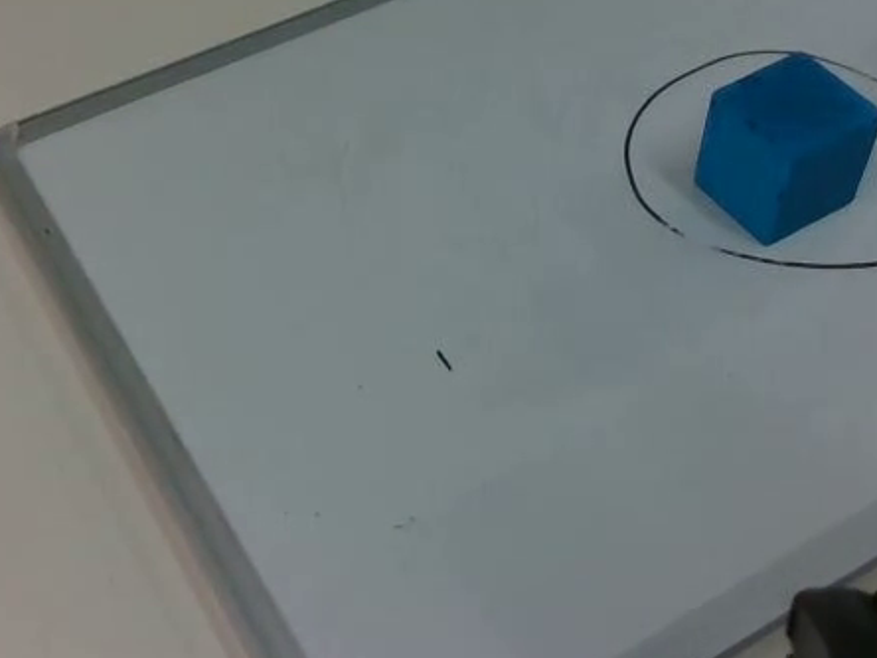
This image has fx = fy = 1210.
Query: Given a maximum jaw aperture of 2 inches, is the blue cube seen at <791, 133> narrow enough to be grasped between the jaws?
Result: no
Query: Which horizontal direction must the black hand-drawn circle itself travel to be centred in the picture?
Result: left
